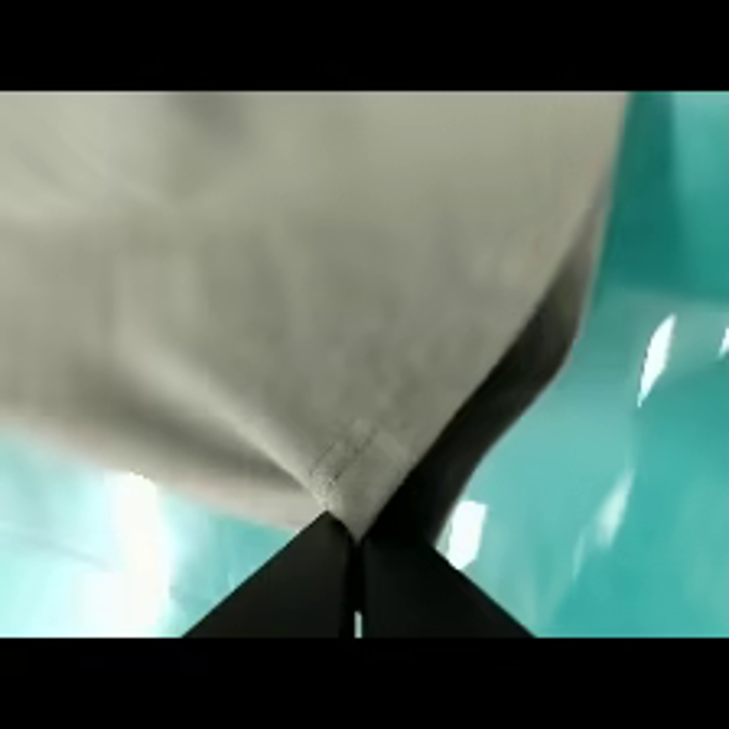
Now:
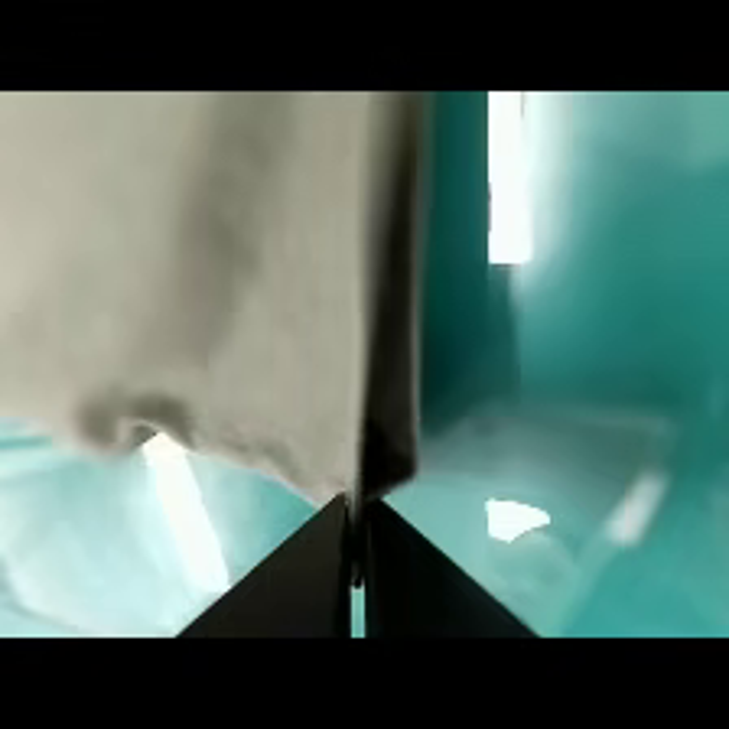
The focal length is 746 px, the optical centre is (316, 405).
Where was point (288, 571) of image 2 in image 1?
on the gripper
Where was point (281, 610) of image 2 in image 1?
on the gripper
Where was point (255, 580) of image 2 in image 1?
on the gripper
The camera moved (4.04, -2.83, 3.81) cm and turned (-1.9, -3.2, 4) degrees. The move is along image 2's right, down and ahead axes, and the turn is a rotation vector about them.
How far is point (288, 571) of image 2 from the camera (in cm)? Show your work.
In image 1: it moves with the camera, so can't triangulate
Estimated depth ≈ 12.6 cm
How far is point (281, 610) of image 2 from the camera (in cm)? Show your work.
In image 1: it moves with the camera, so can't triangulate
Estimated depth ≈ 11.1 cm
